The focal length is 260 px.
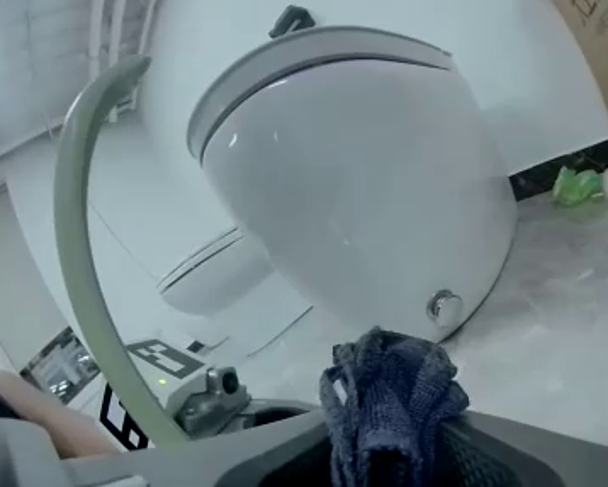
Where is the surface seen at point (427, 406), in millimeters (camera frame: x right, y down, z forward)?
(38, 55, 68)

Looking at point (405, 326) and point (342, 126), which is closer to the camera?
point (342, 126)

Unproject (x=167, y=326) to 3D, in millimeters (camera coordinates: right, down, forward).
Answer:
(-1278, 709, 2309)

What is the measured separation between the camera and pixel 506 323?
10.99 inches

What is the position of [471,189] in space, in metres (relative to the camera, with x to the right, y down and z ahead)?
(0.291, -0.108, 0.392)

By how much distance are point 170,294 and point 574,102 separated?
4.755 feet

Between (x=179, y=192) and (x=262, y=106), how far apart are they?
278.7 cm

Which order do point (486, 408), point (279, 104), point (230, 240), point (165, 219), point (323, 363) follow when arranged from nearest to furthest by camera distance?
point (486, 408) → point (279, 104) → point (323, 363) → point (230, 240) → point (165, 219)

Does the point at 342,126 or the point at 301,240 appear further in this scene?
the point at 301,240

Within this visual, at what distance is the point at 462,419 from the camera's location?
63mm

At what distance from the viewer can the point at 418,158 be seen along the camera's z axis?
1.101 ft

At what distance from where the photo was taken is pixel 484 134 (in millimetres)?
508

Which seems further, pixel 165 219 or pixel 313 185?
pixel 165 219

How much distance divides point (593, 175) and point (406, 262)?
23.68 inches

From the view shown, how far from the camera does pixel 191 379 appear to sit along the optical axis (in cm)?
18.0

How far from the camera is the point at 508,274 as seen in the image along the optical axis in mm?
380

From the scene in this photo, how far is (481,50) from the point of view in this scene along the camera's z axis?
1.926 ft

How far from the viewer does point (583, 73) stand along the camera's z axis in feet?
1.262

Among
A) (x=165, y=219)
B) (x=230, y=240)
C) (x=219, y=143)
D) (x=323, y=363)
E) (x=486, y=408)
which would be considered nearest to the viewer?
(x=486, y=408)

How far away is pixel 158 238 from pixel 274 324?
2056mm

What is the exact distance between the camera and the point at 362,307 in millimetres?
352

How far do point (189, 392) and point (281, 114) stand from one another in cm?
28.6
